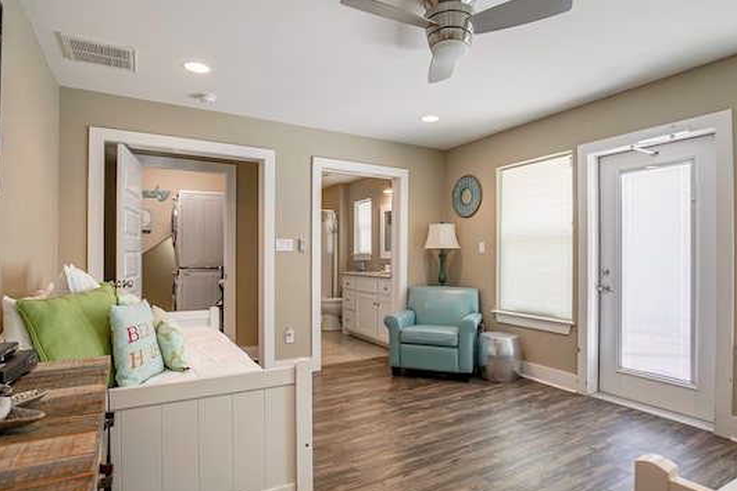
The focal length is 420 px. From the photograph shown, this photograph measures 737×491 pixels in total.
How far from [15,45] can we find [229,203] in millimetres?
2730

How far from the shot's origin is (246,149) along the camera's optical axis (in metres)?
3.89

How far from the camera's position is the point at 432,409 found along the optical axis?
310 cm

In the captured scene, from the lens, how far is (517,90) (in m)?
3.13

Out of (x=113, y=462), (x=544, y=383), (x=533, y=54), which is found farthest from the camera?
(x=544, y=383)

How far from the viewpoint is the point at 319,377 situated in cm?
397

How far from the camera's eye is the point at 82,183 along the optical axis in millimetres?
3320

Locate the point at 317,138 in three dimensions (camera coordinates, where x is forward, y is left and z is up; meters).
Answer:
(4.24, 0.50, 1.08)

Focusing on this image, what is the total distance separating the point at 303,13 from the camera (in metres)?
2.19

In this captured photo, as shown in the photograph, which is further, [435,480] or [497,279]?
[497,279]

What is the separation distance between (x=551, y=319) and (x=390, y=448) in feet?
6.54

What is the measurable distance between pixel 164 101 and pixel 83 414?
322 centimetres

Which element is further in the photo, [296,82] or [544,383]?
[544,383]

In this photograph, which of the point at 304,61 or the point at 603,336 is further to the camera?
the point at 603,336

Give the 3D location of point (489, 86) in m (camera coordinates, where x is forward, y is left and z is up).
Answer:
(3.05, -0.90, 1.18)

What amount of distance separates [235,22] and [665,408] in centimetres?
381

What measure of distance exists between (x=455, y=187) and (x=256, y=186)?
2320 mm

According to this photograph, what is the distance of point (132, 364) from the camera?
181 cm

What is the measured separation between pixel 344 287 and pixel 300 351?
2.25 m

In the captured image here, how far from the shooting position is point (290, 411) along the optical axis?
1.70 m

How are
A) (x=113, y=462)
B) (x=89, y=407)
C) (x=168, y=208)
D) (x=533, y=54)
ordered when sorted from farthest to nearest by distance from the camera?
(x=168, y=208)
(x=533, y=54)
(x=113, y=462)
(x=89, y=407)

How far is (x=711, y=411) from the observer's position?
8.63ft

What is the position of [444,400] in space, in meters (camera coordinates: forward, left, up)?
(3.31, -0.62, -1.25)
